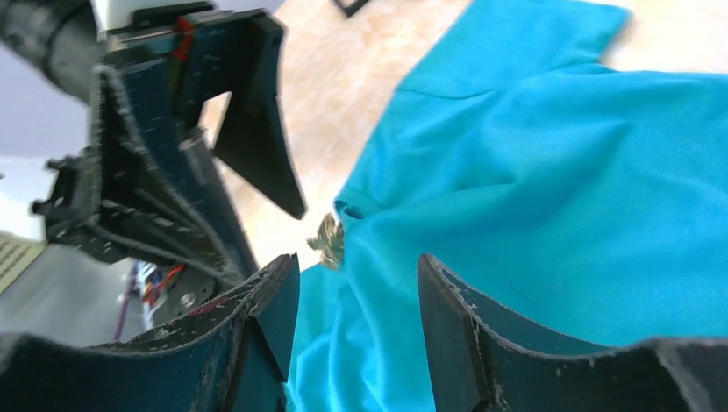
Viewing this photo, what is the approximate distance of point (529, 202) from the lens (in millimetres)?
256

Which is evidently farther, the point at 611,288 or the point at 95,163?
the point at 611,288

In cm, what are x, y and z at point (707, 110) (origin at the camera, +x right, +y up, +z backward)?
(21.9, 6.1, -23.9)

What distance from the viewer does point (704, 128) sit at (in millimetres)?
236

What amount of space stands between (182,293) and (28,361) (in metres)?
0.435

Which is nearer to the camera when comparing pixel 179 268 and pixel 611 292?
pixel 611 292

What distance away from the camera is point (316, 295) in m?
0.333

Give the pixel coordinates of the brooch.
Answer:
[329, 241]

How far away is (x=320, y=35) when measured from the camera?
0.493 meters

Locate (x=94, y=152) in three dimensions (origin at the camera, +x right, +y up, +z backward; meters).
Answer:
(-0.112, 0.022, -0.156)

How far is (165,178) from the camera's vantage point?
0.163 metres

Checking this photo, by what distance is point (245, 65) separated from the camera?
0.214 m

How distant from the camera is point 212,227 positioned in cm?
18.3

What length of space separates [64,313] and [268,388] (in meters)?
0.615

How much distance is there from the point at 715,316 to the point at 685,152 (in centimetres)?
10.1

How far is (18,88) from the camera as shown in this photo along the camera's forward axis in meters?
0.540

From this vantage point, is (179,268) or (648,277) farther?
(179,268)

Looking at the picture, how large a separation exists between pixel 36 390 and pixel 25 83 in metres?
0.706
